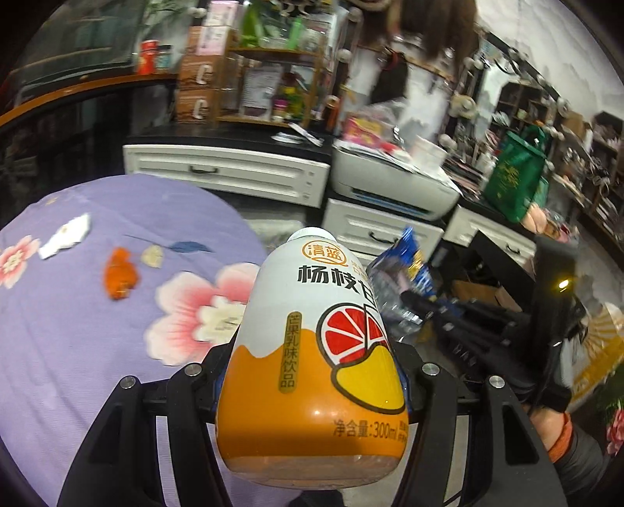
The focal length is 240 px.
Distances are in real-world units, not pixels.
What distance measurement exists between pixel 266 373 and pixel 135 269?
0.26m

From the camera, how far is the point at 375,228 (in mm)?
785

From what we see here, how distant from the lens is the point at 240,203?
0.83 metres

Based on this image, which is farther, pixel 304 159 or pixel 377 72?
pixel 377 72

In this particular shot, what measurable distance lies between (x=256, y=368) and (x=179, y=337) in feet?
0.53

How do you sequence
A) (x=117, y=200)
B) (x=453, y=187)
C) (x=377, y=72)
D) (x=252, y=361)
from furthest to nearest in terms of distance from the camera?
(x=377, y=72)
(x=453, y=187)
(x=117, y=200)
(x=252, y=361)

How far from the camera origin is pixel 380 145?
653 millimetres

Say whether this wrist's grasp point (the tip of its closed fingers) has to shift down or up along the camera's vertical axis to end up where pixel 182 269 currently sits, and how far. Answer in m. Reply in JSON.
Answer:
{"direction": "up", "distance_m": 0.026}

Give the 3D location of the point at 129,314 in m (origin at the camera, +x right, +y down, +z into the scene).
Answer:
(-0.187, 0.054, 0.188)

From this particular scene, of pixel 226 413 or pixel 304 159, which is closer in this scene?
pixel 226 413

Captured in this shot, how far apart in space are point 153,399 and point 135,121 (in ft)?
5.04

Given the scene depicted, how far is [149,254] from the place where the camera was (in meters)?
0.26

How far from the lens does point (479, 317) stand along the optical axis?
175 millimetres

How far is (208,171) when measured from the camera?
0.68 m

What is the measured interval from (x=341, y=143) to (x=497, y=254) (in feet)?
1.89

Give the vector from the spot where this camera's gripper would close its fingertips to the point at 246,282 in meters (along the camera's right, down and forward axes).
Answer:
(-0.073, -0.011, 0.131)

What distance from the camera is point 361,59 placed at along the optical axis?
0.72 m

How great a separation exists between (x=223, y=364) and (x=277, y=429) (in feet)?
0.14

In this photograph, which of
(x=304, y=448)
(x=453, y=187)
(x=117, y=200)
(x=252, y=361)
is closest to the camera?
(x=304, y=448)

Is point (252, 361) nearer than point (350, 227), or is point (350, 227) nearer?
point (252, 361)

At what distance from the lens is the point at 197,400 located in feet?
0.22

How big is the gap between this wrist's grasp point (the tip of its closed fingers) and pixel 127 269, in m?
0.23

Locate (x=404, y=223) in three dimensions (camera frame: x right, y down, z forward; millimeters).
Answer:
(309, -130, 760)

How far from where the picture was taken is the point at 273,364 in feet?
0.23

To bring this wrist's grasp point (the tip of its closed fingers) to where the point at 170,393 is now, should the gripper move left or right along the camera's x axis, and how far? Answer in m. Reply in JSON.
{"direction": "left", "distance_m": 0.048}

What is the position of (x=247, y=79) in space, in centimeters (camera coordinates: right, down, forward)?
(-24.8, -69.5, 69.5)

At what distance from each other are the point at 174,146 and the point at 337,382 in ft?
2.78
